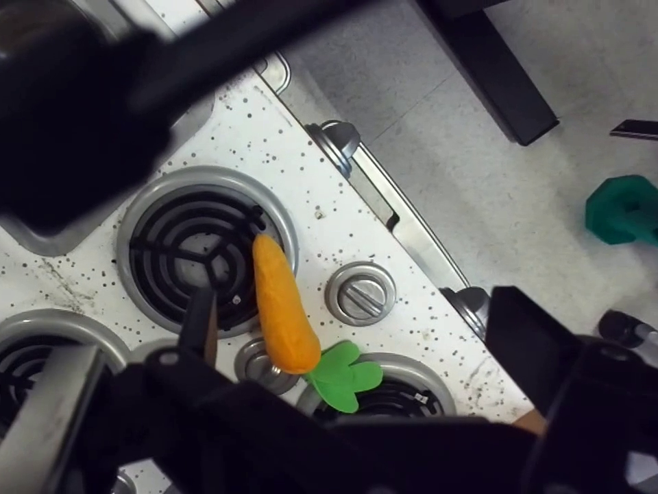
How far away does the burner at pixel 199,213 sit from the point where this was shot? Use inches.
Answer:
14.3 in.
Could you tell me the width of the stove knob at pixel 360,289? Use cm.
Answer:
5.3 cm.
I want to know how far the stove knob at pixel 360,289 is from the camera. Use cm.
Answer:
38.2 cm.
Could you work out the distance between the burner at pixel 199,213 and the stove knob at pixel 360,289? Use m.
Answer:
0.134 m.
